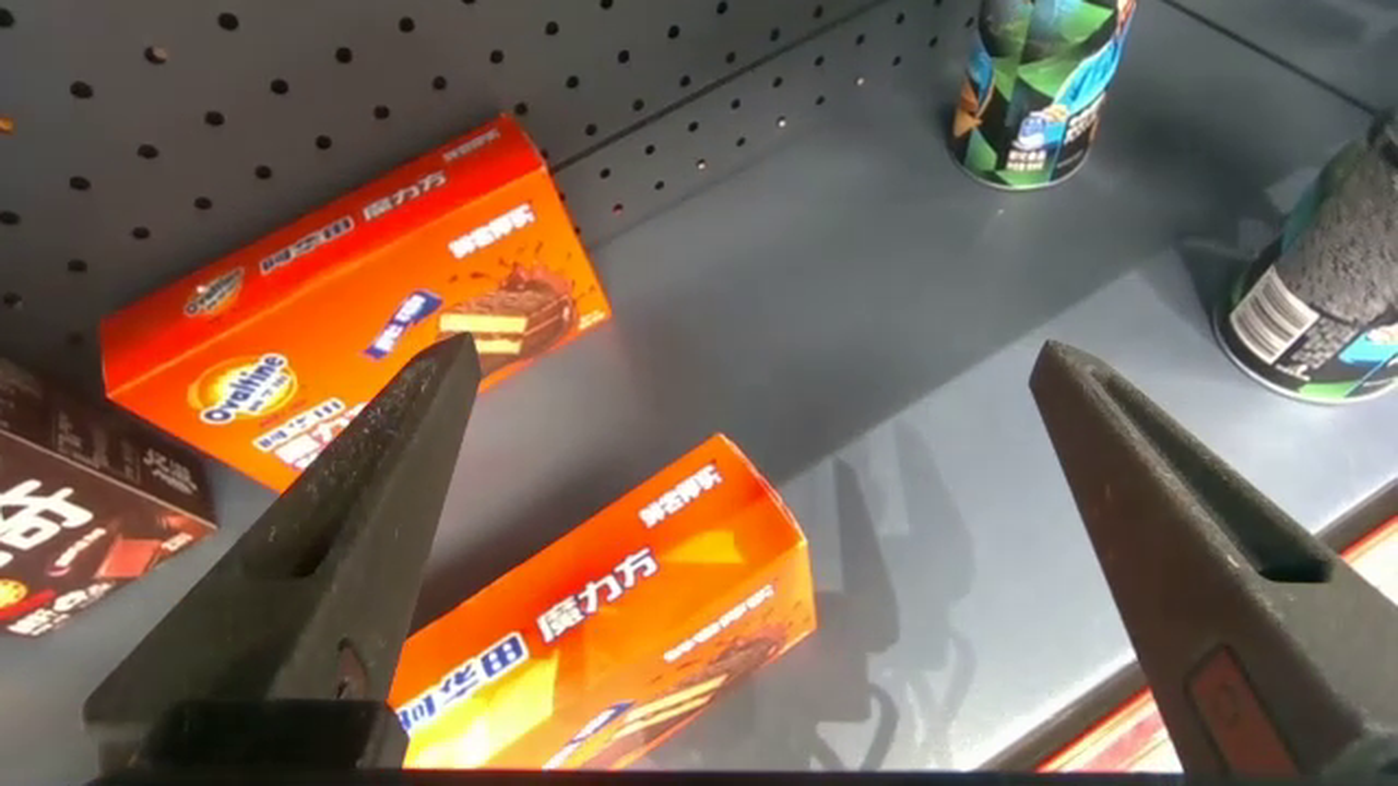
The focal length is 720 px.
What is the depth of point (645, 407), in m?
0.322
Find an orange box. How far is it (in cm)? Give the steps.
Location: (250, 356)
Edges: (155, 422), (566, 214)
Span in the image = √((566 - 155)² + (422 - 214)²) = 461 px
Actual span ≈ 16.9 cm
Depth = focal length × actual span / span in the image = 720 × 16.9 / 461 = 26.4 cm
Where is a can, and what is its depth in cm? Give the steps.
Location: (1051, 42)
Edges: (968, 69), (1101, 102)
Span in the image = √((1101 - 968)² + (102 - 69)²) = 137 px
Actual span ≈ 5.8 cm
Depth = focal length × actual span / span in the image = 720 × 5.8 / 137 = 30.5 cm
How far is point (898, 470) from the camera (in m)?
0.289
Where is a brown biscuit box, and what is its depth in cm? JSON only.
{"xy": [103, 487], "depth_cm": 27.3}
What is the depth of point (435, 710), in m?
0.166
